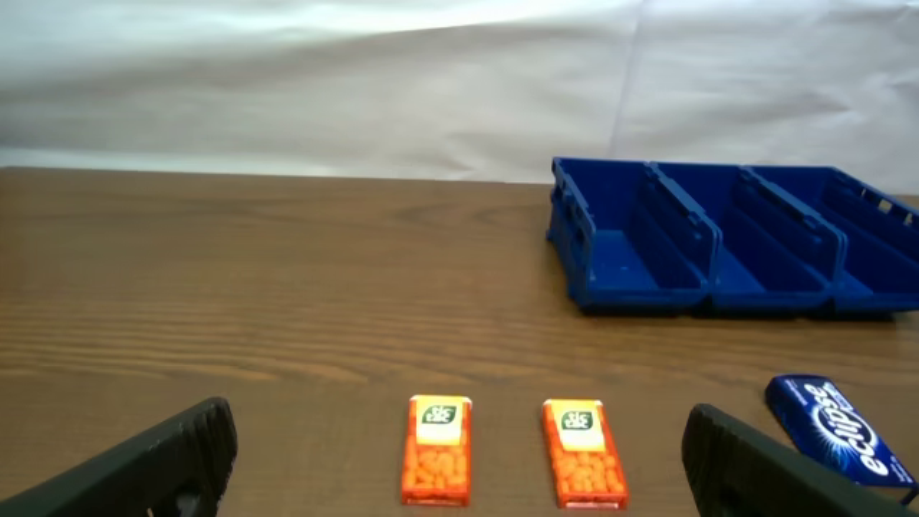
Determine, in the wrist camera frame, whether the TCP must shift up or down to point straight at the orange box near (592, 487).
Answer: down
How far back from the lens is the orange box near (592, 487)? No need to be exact.
Answer: approximately 25 cm
sideways move needed to align with the orange box near (592, 487)? No need to be exact.
Answer: 7 cm to the right
